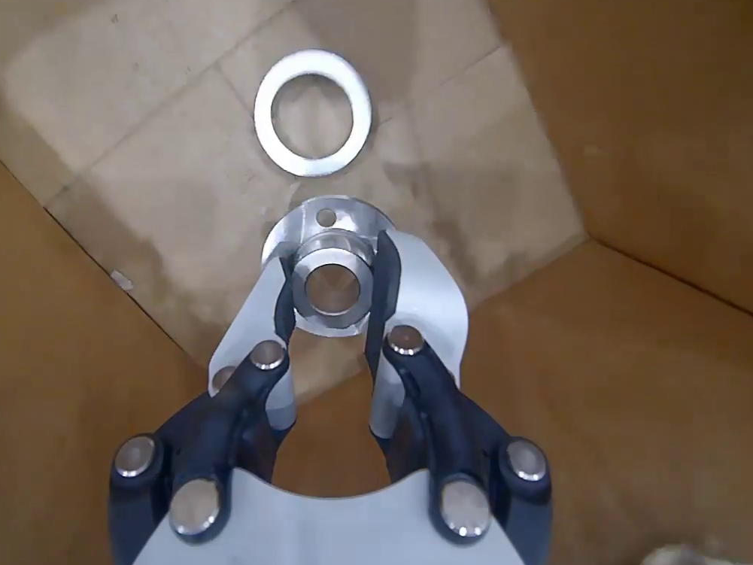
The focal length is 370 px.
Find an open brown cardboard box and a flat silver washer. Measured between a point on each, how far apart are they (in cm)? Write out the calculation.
Open brown cardboard box: at (702, 110), depth ≈ 9.0 cm
Flat silver washer: at (312, 113), depth ≈ 17.0 cm
Difference in the image plane ≈ 11.4 cm
Depth difference = 17.0 - 9.0 = 8.0 cm
Straight-line distance = sqrt(difference in the image plane^2 + depth difference^2) = sqrt(11.4^2 + 8.0^2) = 13.9 cm
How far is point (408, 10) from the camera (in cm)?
15.5
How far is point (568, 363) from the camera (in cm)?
15.2
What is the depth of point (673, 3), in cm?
8.0
